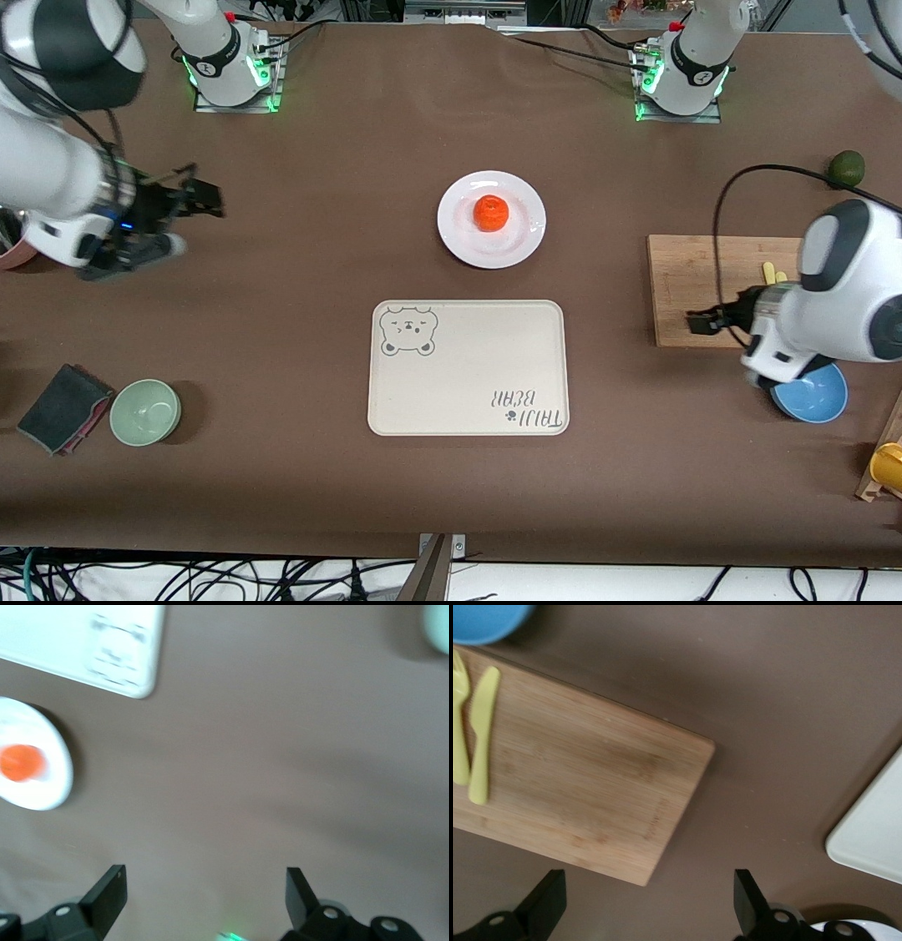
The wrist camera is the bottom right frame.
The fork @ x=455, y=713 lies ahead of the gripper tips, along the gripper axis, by 0.142m.
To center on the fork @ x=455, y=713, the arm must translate left.
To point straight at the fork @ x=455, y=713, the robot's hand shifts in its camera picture up.
